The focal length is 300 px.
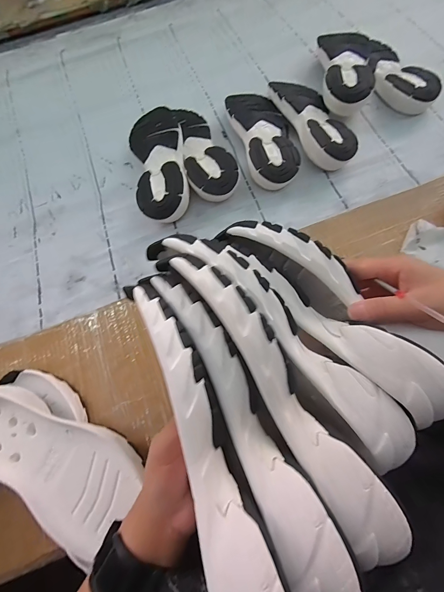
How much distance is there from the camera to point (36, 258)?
0.53 metres

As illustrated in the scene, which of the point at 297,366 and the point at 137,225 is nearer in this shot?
the point at 297,366

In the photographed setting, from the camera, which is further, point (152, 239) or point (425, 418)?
point (152, 239)

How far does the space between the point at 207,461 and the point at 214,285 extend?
109 mm

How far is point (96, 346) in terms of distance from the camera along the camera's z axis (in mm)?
416

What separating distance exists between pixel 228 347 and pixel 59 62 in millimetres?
892

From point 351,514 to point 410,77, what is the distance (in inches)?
28.26

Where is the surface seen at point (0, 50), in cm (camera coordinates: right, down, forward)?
(-56.8, -62.9, 78.1)

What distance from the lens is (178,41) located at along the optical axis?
0.73 metres

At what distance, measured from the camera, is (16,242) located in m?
0.55

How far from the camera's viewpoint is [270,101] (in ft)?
1.95

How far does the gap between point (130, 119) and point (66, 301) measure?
409mm

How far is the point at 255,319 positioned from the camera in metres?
0.19

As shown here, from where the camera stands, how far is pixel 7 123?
0.67 m

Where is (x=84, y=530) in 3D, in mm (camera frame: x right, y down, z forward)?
(-132, 226, 293)

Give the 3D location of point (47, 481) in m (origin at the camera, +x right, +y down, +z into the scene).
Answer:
(-0.180, 0.192, 0.314)

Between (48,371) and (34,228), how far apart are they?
0.29m

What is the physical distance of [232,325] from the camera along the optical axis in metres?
0.19

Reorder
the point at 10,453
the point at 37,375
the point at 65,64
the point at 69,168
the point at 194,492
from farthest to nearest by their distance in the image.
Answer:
the point at 65,64 > the point at 69,168 > the point at 37,375 > the point at 10,453 > the point at 194,492

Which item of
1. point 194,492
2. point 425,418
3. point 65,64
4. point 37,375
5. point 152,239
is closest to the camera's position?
point 194,492

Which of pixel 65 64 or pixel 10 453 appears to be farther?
pixel 65 64

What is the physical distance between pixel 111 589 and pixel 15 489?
0.16 m

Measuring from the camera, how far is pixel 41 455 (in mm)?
324
